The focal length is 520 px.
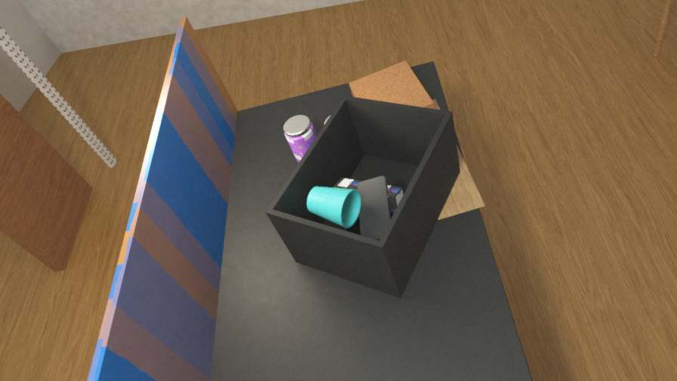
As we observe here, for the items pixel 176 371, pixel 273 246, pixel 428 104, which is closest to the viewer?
pixel 176 371

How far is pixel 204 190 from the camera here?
1.400 m

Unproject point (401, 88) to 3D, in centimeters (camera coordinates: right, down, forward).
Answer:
(19.3, -31.4, 158.5)

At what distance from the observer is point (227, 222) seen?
4.911ft

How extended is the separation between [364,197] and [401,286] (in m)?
0.220

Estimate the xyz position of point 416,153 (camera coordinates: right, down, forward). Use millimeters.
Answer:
(211, -101, 1396)

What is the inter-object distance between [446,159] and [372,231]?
27.4cm

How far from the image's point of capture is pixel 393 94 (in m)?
1.576

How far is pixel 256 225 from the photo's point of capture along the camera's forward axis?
1.461 meters

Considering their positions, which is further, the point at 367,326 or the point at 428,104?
the point at 428,104

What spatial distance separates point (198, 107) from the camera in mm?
1484

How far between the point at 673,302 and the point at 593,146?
2.633 ft

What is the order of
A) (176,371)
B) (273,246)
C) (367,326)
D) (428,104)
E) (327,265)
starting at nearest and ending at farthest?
(176,371), (367,326), (327,265), (273,246), (428,104)

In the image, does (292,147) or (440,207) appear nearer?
(440,207)

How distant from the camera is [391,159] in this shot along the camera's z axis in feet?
4.838

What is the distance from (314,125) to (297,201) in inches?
18.27

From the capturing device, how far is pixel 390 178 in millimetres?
1437

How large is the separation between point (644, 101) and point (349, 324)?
6.760ft

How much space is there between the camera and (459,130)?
267.1cm

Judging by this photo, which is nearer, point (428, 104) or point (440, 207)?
point (440, 207)

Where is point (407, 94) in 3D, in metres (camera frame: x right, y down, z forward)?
(0.208, -0.288, 1.559)

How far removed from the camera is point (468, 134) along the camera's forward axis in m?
2.634

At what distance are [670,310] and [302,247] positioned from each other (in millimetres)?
1445
